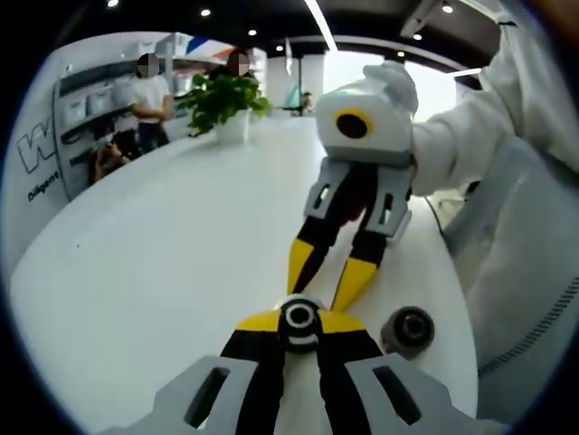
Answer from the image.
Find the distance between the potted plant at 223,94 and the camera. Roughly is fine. 0.52 m
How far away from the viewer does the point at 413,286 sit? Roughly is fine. 0.15 m
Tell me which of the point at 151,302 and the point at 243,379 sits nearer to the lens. the point at 243,379
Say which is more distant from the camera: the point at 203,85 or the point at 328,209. the point at 203,85
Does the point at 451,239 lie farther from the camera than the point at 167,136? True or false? false
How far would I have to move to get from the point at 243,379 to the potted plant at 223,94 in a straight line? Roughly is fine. 0.72 m
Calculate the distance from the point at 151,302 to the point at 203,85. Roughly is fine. 0.74 m
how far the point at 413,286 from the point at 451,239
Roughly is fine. 0.13 m
